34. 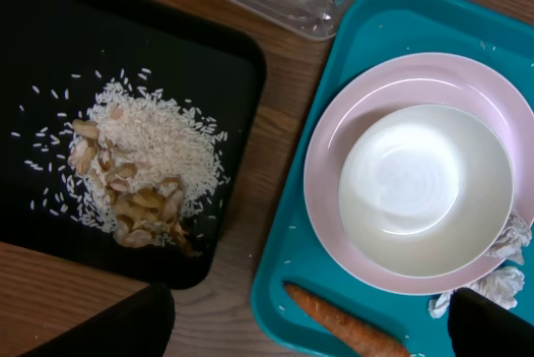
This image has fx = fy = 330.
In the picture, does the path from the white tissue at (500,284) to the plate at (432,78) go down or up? up
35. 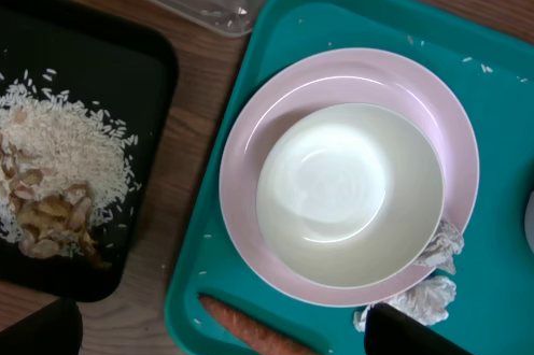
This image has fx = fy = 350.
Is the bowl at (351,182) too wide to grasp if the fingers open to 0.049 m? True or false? true
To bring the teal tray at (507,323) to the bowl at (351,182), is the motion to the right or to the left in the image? left
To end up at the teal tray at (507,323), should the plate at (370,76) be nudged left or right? right
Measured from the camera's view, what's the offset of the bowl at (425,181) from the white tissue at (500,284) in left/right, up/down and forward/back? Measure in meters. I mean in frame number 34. left: 0.057 m, up: 0.082 m, forward: 0.007 m
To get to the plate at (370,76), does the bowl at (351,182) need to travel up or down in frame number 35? up
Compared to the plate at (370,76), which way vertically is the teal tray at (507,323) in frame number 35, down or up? down
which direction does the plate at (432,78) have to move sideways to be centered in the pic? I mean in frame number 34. left
